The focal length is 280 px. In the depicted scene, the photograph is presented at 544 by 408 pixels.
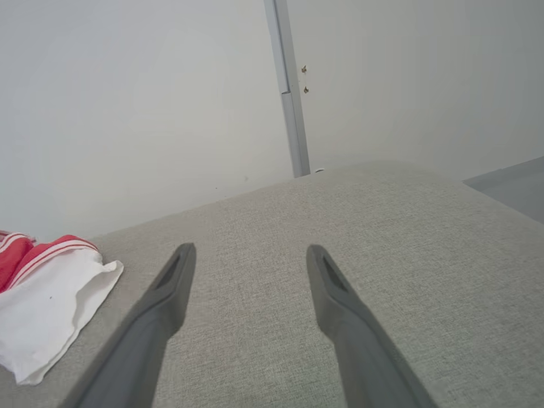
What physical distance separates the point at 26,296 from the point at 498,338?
36.2 cm

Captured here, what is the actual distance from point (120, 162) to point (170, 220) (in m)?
0.20

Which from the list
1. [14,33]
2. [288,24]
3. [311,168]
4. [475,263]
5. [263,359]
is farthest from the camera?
[311,168]

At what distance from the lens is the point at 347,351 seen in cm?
7.3

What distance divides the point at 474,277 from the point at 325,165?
0.45 m

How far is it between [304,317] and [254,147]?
399mm

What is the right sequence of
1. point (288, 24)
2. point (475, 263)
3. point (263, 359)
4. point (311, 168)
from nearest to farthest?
point (263, 359), point (475, 263), point (288, 24), point (311, 168)

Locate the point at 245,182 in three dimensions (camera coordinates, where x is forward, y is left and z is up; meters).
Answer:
(0.574, 0.055, 0.043)

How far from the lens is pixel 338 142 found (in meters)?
0.63

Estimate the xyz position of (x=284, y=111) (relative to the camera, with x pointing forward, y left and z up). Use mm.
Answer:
(549, -23, 179)

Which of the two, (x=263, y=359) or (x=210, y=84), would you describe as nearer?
(x=263, y=359)

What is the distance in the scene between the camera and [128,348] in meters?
0.07

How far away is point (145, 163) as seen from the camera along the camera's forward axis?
498mm

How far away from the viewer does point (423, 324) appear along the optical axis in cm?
19.2

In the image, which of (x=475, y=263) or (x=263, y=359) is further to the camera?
(x=475, y=263)

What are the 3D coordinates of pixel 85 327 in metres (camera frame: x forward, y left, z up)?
(0.227, 0.162, -0.108)

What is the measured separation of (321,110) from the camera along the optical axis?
1.928ft

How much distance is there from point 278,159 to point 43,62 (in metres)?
0.43

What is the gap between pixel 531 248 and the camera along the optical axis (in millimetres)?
239

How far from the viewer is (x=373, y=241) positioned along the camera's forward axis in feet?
0.88

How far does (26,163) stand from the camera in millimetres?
436

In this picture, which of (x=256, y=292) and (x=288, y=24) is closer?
(x=256, y=292)

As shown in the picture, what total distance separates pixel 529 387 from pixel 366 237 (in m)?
0.15
